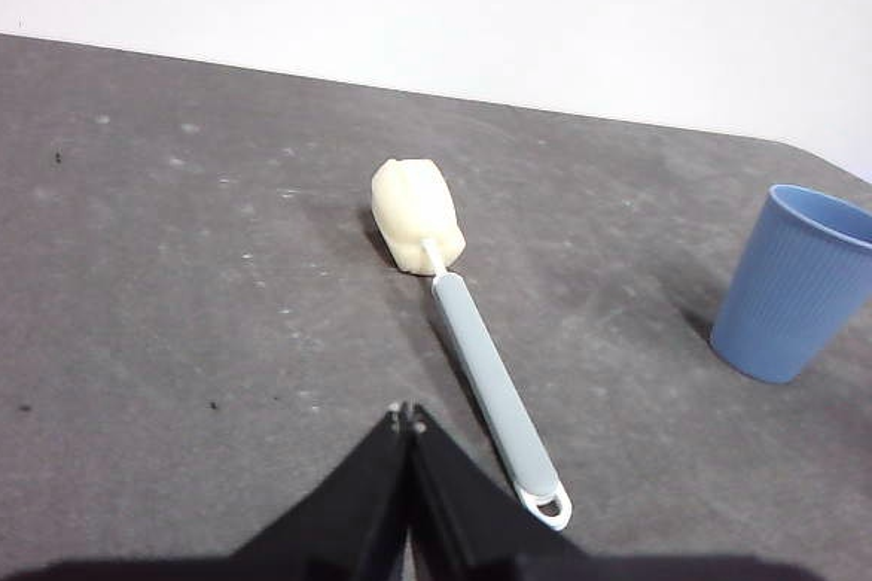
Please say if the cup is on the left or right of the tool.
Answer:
right
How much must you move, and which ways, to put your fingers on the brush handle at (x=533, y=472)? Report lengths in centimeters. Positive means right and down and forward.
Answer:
(5.6, 10.7, 13.5)
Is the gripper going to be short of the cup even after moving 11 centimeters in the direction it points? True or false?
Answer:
True.
